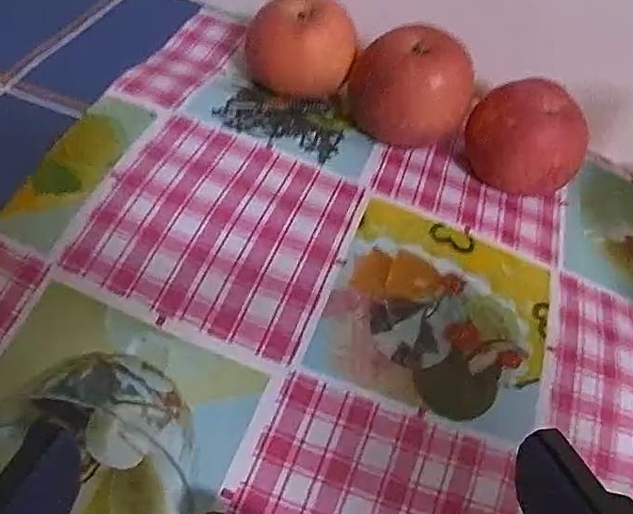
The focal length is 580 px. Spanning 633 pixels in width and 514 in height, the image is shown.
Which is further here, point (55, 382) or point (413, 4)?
point (413, 4)

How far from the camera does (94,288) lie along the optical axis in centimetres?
25.4

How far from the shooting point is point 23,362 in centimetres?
22.6

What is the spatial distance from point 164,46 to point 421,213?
0.215 m

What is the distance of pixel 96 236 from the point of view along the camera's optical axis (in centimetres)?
26.9

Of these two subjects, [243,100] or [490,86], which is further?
[490,86]

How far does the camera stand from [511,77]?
0.389 m

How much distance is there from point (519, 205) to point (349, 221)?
0.395 feet

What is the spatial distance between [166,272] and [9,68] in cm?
20.9

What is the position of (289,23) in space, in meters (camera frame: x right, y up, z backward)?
(-0.016, 0.140, -0.328)

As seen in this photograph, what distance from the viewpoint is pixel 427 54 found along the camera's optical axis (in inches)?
12.42

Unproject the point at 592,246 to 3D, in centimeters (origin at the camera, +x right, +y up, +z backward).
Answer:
(17.5, 0.7, -33.8)

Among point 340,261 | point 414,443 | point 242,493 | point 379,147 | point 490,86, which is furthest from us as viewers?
point 490,86

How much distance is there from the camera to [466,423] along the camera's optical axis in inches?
9.69

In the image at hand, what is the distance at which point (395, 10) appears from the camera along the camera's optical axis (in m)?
0.384

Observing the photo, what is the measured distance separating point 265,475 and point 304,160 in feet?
0.592

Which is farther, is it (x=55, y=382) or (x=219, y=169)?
(x=219, y=169)

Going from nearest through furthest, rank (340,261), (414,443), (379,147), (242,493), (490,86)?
(242,493)
(414,443)
(340,261)
(379,147)
(490,86)

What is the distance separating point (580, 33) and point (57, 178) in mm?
344

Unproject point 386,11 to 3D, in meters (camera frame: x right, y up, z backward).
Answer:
(0.051, 0.176, -0.387)

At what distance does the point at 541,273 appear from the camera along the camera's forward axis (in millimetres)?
312

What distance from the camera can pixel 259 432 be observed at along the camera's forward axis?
23.0 centimetres

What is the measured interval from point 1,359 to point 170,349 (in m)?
0.077
